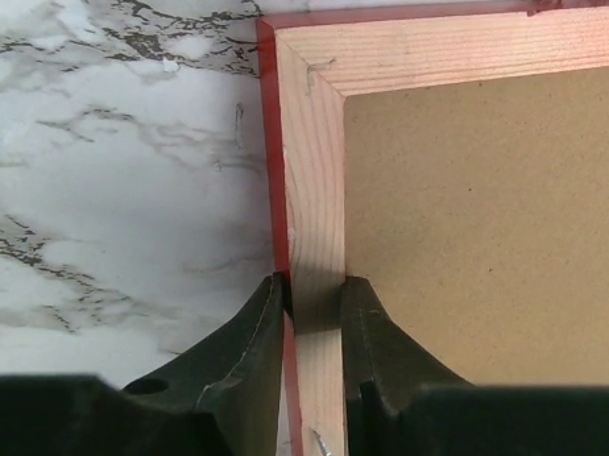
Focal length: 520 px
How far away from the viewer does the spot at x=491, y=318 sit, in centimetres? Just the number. 18.2
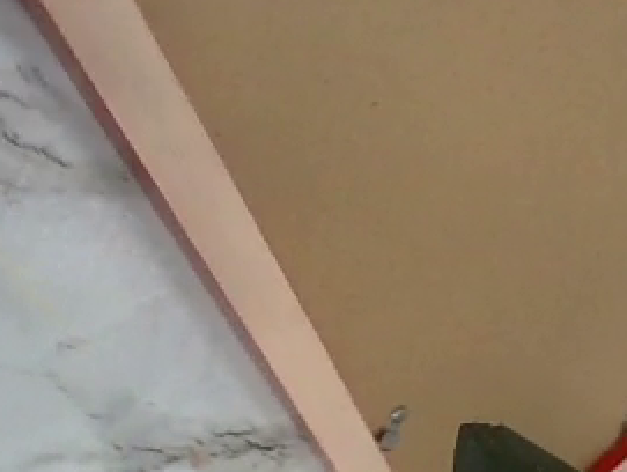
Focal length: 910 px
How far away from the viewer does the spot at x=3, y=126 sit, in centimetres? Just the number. 18.9
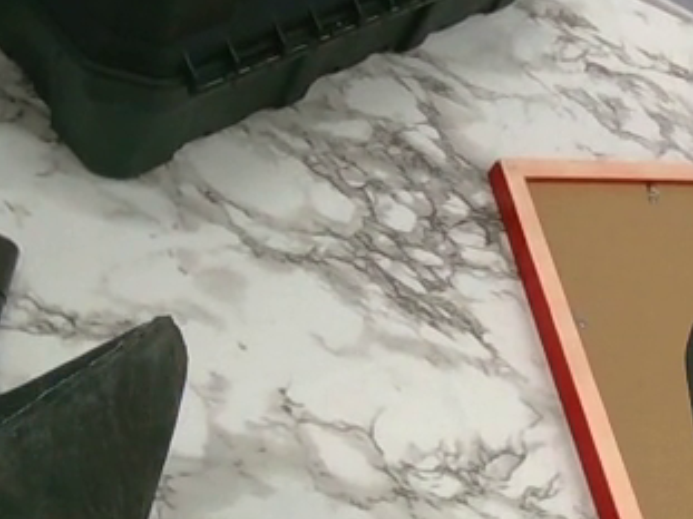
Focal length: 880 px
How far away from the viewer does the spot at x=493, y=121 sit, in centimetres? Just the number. 63.8
